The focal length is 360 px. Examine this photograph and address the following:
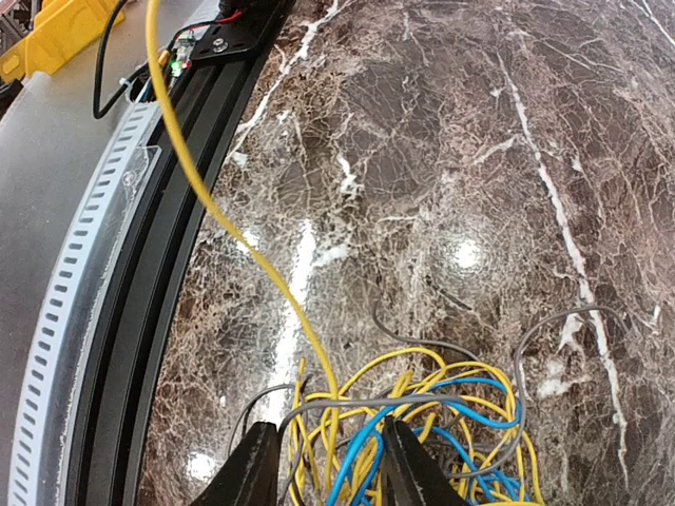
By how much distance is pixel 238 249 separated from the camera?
19.3cm

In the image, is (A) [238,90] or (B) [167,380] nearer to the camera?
(B) [167,380]

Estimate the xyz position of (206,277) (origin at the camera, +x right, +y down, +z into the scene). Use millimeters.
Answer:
(-66, 13, 190)

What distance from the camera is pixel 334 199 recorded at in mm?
193

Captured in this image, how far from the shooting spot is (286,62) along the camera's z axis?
25.4cm

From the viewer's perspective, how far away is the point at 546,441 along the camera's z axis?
0.12 m

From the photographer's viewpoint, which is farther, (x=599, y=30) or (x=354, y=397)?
(x=599, y=30)

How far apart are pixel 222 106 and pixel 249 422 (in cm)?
21.4

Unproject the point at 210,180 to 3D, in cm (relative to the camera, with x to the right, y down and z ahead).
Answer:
(-7.4, -4.6, 21.8)

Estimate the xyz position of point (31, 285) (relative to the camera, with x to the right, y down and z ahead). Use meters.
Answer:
(-0.234, 0.025, 0.219)

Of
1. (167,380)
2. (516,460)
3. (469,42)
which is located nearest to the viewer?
(516,460)

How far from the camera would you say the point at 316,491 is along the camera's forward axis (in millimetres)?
136

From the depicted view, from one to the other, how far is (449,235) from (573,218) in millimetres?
71

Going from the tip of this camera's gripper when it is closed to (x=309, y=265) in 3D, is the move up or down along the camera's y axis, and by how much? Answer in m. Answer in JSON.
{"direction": "up", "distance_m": 0.046}

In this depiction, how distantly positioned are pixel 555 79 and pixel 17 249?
0.46 m

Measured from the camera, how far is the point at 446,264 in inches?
6.55

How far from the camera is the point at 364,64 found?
235 millimetres

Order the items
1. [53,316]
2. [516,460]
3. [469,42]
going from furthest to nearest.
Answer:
[469,42], [53,316], [516,460]

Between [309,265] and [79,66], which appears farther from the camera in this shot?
[79,66]

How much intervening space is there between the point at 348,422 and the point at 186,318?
100mm

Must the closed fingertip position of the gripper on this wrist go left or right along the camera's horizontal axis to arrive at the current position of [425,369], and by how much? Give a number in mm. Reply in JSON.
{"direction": "right", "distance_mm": 42}

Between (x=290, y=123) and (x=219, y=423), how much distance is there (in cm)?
18.1

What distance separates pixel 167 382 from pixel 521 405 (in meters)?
0.17

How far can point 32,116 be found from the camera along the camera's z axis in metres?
0.34

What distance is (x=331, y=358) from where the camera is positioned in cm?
16.0

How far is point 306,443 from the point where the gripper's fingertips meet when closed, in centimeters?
6.2

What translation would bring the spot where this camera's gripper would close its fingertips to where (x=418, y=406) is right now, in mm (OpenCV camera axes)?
(38, 13, 48)
